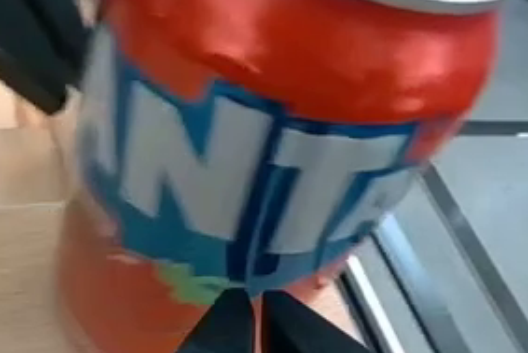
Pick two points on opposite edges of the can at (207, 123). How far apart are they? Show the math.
Real span ≈ 6.1 cm
Edge pixels: (81, 107), (434, 154)
Span in the image = sqrt((434 - 81)^2 + (154 - 107)^2) = 356 px
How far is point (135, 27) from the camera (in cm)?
8.8
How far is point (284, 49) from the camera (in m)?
0.082
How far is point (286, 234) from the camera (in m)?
0.103
